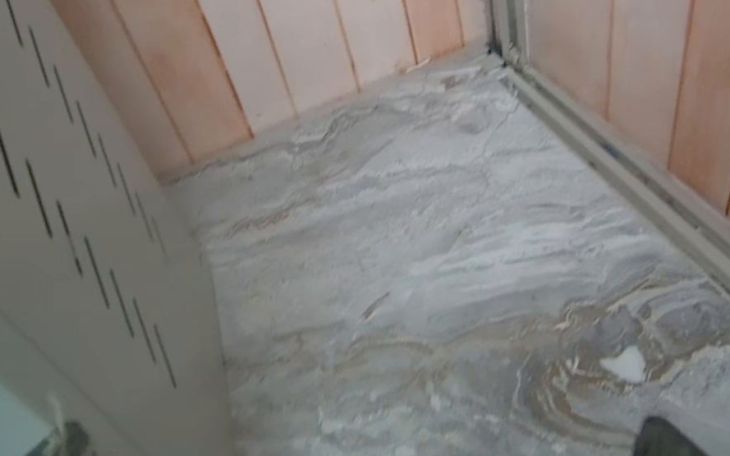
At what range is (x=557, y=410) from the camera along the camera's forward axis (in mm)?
302

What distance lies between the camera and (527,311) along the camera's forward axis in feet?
1.119

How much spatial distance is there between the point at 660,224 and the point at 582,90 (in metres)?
0.187

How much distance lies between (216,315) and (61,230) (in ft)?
0.630

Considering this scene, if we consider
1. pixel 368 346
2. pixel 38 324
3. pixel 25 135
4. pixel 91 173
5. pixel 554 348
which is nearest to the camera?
pixel 38 324

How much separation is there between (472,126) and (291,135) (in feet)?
0.554

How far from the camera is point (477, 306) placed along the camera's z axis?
0.351m

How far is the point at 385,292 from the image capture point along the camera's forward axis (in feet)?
1.232

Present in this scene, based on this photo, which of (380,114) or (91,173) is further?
(380,114)

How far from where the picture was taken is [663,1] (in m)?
0.368

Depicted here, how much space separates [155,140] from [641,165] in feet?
1.442

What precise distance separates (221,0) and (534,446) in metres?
0.402

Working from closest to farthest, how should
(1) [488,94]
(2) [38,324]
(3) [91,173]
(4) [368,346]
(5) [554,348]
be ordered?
1. (2) [38,324]
2. (3) [91,173]
3. (5) [554,348]
4. (4) [368,346]
5. (1) [488,94]

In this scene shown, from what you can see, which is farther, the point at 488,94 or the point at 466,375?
the point at 488,94

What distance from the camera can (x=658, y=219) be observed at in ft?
1.194

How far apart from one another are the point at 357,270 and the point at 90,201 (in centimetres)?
19.1

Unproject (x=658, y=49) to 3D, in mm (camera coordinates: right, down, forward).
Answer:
(215, -125, 393)

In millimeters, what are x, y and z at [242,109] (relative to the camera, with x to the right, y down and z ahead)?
(-124, -114, 540)

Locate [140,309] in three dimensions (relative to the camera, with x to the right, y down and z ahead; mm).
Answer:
(-104, 33, 261)

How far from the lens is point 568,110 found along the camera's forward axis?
0.514 meters

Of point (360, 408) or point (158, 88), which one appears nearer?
point (360, 408)

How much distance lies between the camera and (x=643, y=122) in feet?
1.455

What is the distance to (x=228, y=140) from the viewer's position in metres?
0.555
